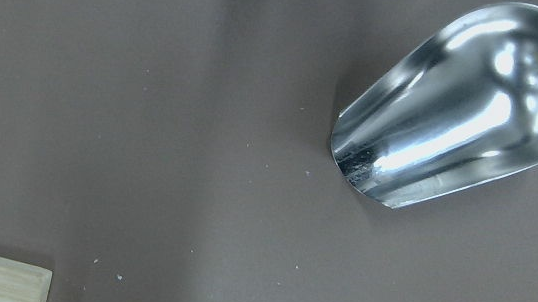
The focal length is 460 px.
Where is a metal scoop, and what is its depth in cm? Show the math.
Pixel: (442, 138)
Opposite edges: (424, 41), (470, 187)
Size in pixels = √((470 - 424)² + (187 - 41)²) = 153 px
Real size ≈ 9.5 cm
Depth = focal length × real size / size in pixels = 460 × 9.5 / 153 = 28.6 cm
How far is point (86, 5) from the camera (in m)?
0.31
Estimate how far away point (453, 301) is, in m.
0.30
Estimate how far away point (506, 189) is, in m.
0.30
